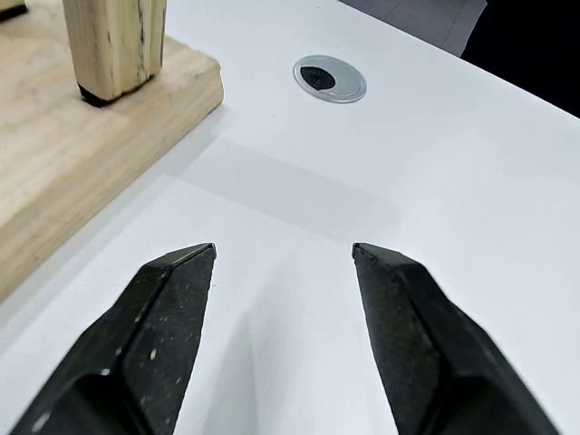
Camera distance of pixel (181, 267)? (in inches) Leave out the unit.

3

Of pixel (205, 246) and pixel (166, 298), which has the smaller depth?

pixel (166, 298)

Straight-line distance, pixel (145, 295) to pixel (198, 257)? (in inches) Leave out the unit.

1

Pixel (145, 295): more than 3 inches from the lens or not? (Y/N)

N.

depth from camera for pixel (198, 257)
(in inches) Leave out the unit.

3

